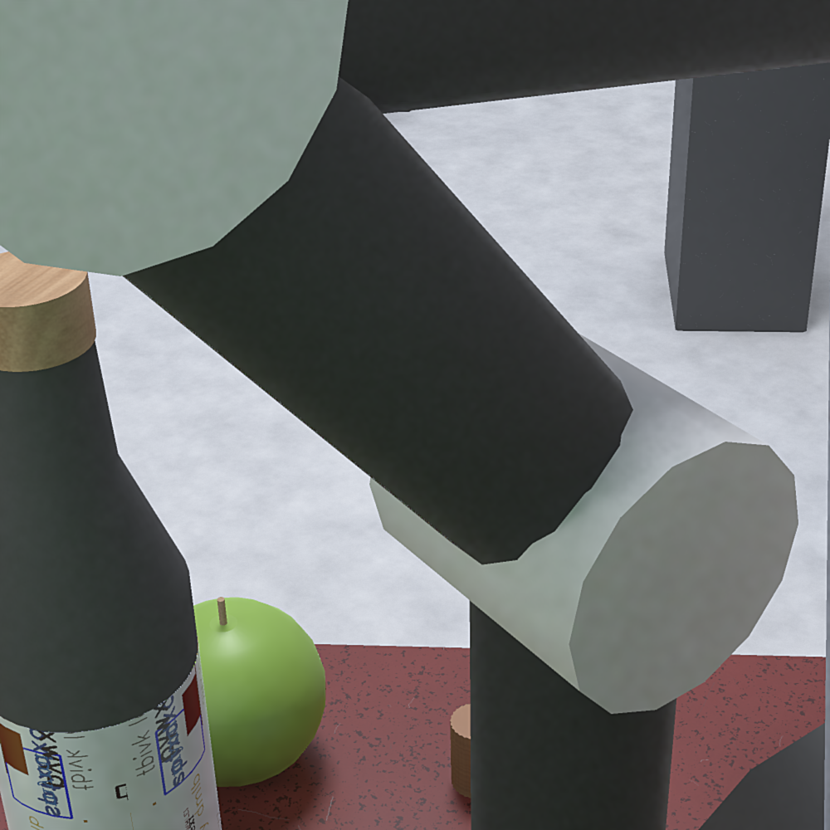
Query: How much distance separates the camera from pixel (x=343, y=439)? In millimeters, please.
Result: 303 mm.
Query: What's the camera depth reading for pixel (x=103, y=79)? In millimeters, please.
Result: 212 mm.
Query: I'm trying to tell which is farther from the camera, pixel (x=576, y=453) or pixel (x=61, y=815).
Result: Pixel (x=61, y=815).
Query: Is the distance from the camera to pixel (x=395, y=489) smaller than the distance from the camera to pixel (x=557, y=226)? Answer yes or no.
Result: Yes.
